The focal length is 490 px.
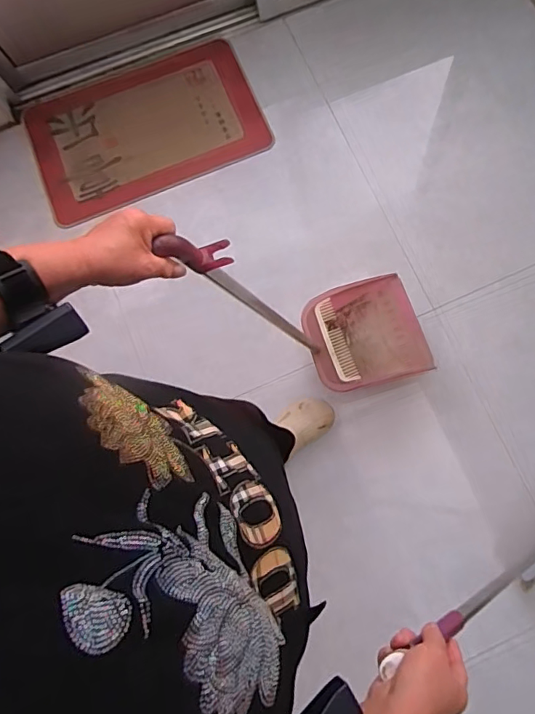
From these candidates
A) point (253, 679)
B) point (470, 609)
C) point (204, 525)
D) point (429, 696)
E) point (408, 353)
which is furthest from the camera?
point (408, 353)

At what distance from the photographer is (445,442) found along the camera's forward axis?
1251mm

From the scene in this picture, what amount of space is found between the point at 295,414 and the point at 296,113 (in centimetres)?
93.3

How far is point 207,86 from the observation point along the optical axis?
1554 millimetres

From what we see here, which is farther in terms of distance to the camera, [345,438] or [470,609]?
[345,438]

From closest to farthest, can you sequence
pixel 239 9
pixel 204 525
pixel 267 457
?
pixel 204 525
pixel 267 457
pixel 239 9

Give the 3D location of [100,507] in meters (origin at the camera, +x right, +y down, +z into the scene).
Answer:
(-0.084, 0.078, 0.279)

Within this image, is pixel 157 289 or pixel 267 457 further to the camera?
pixel 157 289

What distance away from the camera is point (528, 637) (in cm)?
115.6

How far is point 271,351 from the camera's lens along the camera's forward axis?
54.51 inches

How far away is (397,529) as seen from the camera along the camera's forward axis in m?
1.225

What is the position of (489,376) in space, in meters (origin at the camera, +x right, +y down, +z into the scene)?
(0.595, 0.052, 1.249)

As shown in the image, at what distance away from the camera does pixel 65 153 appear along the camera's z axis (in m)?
1.607

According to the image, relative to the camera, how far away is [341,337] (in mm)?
1196

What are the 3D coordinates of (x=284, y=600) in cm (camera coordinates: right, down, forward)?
(1.6, 17.4, 37.0)

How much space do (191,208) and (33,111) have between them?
0.628 metres

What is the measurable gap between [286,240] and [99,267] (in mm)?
1029

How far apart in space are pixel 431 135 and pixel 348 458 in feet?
3.222

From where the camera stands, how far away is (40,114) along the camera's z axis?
5.340ft

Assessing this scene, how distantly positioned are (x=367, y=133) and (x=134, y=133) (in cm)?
72.5

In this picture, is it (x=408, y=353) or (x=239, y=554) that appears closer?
(x=239, y=554)

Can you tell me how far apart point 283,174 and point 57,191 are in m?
0.708

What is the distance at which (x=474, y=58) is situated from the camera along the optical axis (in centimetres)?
144.3
